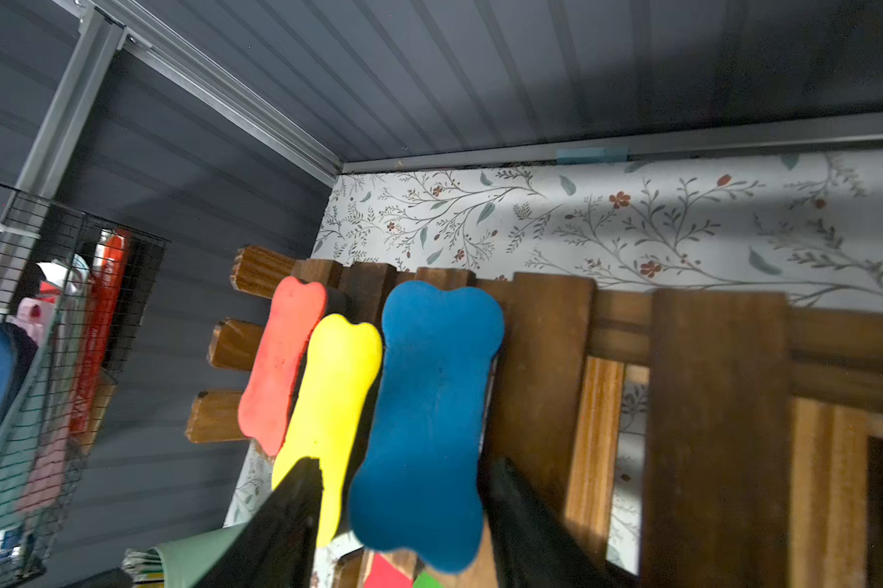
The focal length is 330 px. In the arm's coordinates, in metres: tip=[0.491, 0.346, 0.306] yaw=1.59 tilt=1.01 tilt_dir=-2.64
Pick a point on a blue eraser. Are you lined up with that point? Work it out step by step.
Blue eraser: pixel (429, 406)
Going straight down, the gripper lands at: (408, 476)
Offset right in the image: about 0.007 m
Offset up in the image: about 0.018 m
Image right, in the arm's axes = (cos(yaw), sin(yaw)) = (cos(1.59), sin(1.59)) = (-0.019, 1.000)
Image up, in the arm's axes = (-sin(yaw), cos(yaw)) = (-1.000, -0.019)
Move = offset right * image right + offset up * image up = 0.007 * (-0.019, 1.000) + 0.018 * (-1.000, -0.019) = (-0.018, 0.007) m
New position = tip + move = (0.491, 0.346) + (-0.018, 0.007) = (0.473, 0.353) m
Distance to move = sqrt((-0.018)^2 + 0.007^2) = 0.019 m
Lined up (within 0.02 m)? 0.019 < 0.02, so yes
